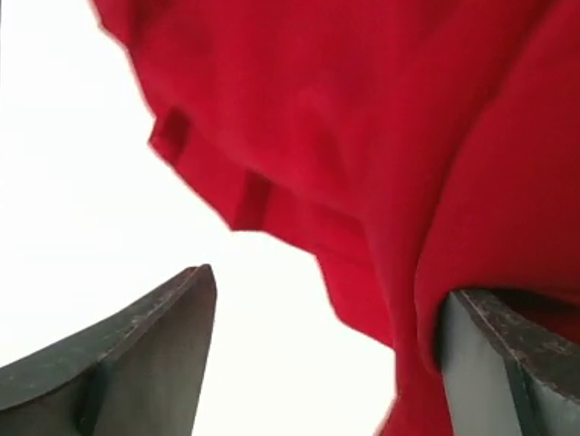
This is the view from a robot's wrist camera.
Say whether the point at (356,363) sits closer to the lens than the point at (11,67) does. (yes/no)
yes
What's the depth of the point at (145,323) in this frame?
106mm
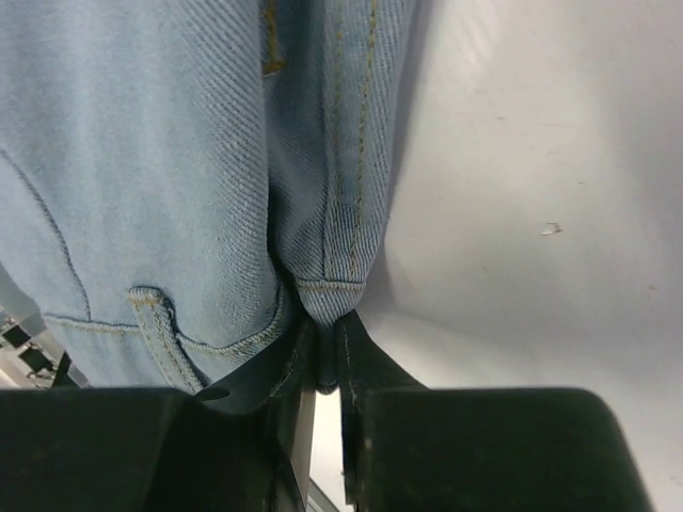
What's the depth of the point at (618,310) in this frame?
103mm
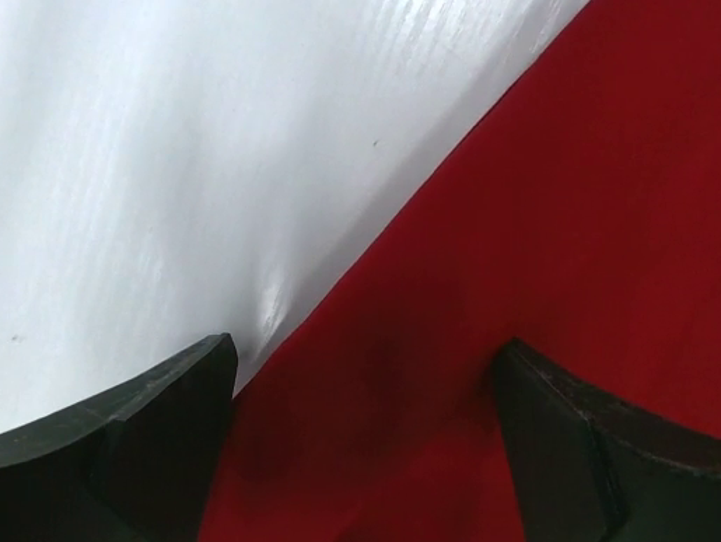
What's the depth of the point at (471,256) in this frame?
134mm
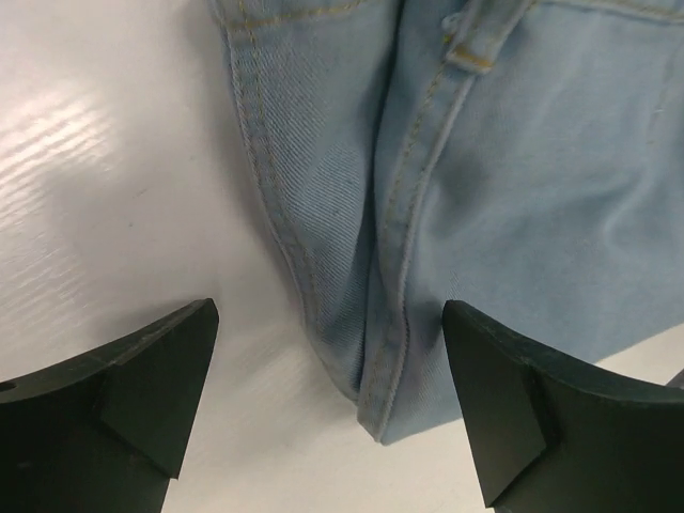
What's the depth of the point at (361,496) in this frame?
217mm
